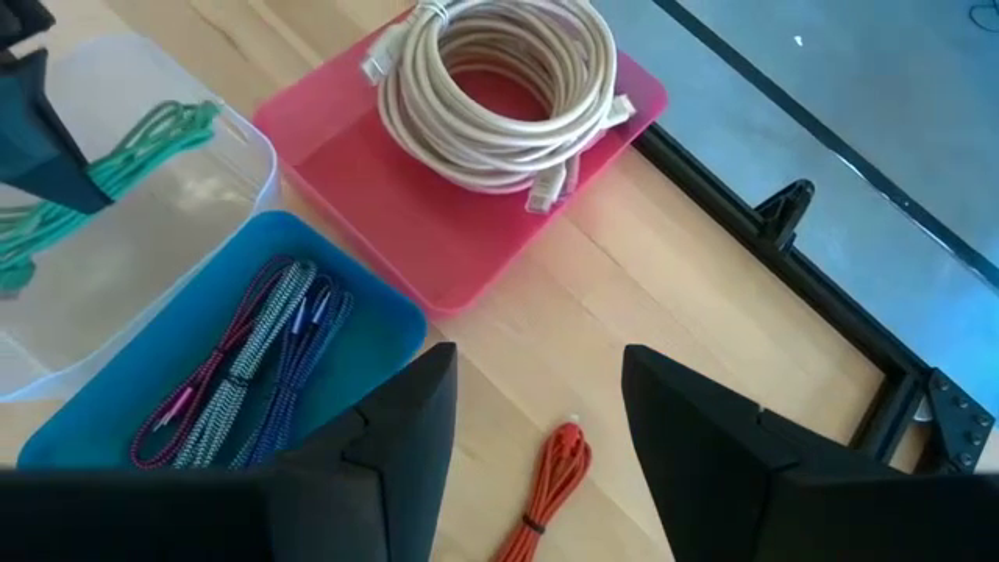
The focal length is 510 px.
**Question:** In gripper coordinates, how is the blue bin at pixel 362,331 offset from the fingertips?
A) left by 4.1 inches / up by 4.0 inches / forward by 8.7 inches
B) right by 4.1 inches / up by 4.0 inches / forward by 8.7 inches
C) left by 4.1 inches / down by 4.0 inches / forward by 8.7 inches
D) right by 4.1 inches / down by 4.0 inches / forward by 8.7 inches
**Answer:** C

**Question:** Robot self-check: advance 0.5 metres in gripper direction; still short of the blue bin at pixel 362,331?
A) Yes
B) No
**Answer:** B

